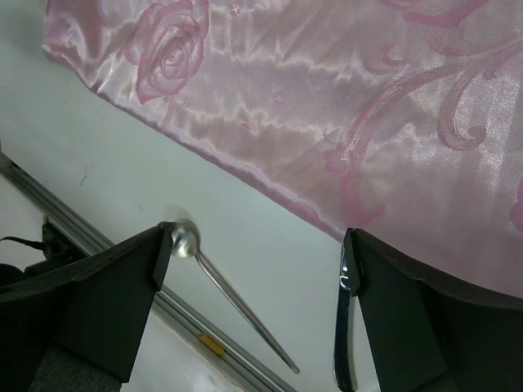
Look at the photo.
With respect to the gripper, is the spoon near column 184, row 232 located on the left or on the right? Left
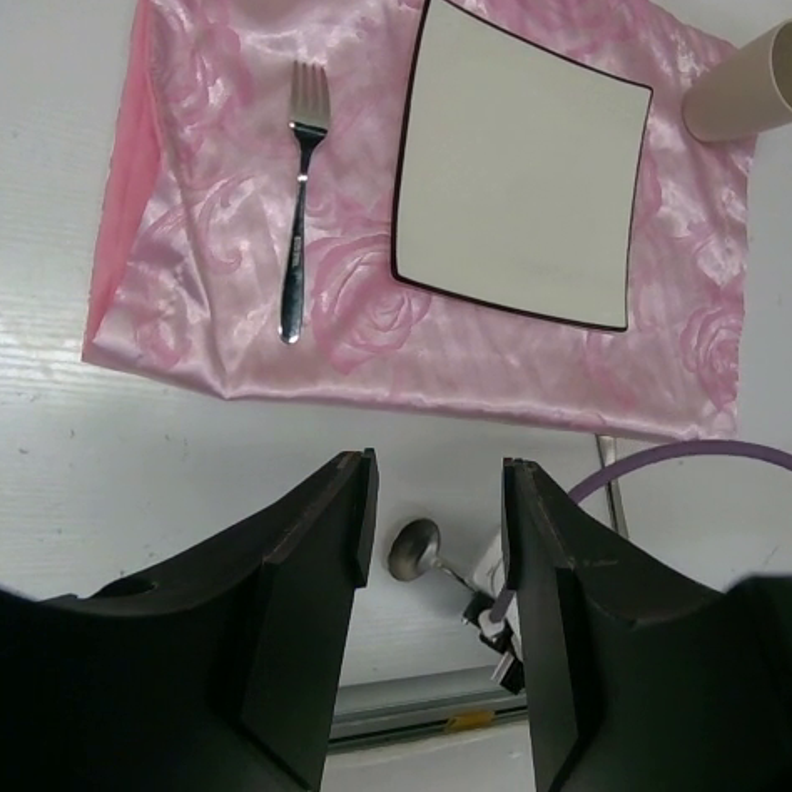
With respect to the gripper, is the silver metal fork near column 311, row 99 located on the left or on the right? Left
